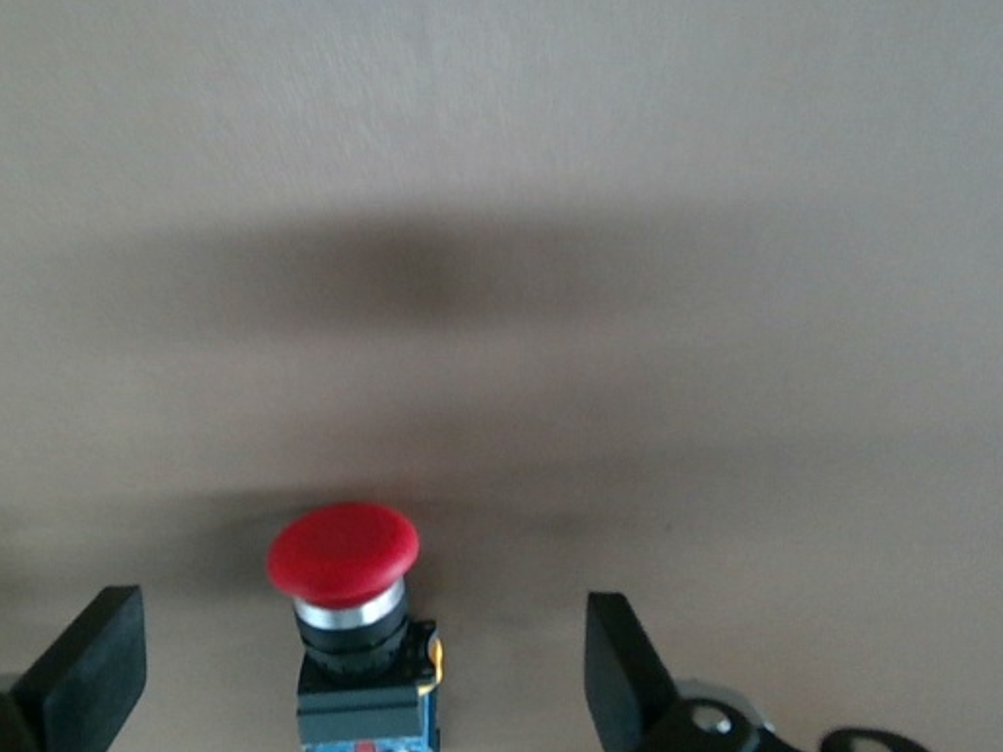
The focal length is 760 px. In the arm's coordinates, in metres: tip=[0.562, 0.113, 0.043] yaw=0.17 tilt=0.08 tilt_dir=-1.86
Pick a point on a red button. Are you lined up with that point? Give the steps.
Red button: pixel (335, 558)
Spot straight below the gripper: (381, 554)
Error right in the picture ≈ -0.011 m
Error up in the picture ≈ -0.001 m
Picture right, in the arm's axes = (cos(yaw), sin(yaw)) = (cos(0.17), sin(0.17)) = (0.986, 0.169)
Picture up, in the arm's axes = (-sin(yaw), cos(yaw)) = (-0.169, 0.986)
Move = error right · picture right + error up · picture up = -0.011 · (0.986, 0.169) + (-0.001) · (-0.169, 0.986) = (-0.011, -0.003) m
Target = tip + move = (0.562, 0.113) + (-0.011, -0.003) = (0.551, 0.110) m
Length of the move = √((-0.011)² + (-0.003)²) = 0.011 m
Lined up (within 0.02 m)? 0.011 < 0.02, so yes
